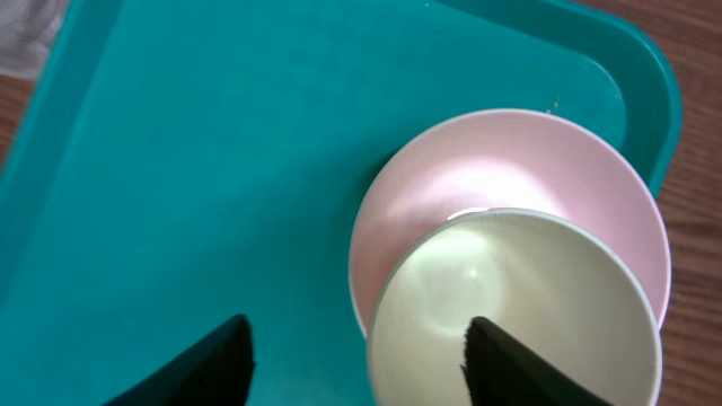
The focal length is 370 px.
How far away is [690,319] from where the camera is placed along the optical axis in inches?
7.06

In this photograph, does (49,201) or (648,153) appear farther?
(49,201)

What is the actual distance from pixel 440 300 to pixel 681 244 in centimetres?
12.5

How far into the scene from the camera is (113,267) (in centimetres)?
19.6

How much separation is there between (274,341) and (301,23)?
0.552 ft

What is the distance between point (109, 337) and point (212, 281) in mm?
65

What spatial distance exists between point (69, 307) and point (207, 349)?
0.588ft

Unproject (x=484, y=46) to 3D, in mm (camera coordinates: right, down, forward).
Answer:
(65, -80, 188)

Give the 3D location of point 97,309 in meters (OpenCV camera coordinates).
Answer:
(-0.141, 0.059, 0.196)

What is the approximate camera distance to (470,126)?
0.480 feet

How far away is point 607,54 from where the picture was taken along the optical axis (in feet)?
0.583

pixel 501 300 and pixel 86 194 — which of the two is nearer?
pixel 501 300

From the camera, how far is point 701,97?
183 millimetres

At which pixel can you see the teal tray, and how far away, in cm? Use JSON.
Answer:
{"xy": [203, 169], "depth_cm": 19.5}

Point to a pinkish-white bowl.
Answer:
[495, 158]

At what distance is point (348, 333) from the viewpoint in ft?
0.614

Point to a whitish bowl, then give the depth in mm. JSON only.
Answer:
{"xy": [513, 305], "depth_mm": 167}

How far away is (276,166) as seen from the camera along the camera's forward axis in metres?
0.193

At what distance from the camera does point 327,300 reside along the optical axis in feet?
0.619
